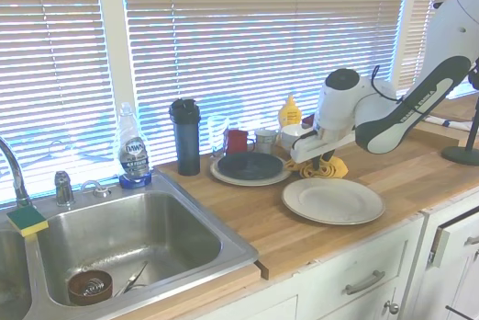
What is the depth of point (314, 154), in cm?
97.6
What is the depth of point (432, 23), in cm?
66.2
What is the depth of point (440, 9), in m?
0.647
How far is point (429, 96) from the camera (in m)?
0.681
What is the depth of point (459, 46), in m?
0.629
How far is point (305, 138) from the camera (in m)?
0.921
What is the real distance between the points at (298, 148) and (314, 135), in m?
0.051
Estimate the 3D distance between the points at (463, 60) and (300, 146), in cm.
38.4
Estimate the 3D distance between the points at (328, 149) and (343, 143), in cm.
4.9
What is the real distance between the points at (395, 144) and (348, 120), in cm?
13.3
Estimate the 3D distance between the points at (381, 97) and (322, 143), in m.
0.198
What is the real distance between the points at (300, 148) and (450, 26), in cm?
39.9
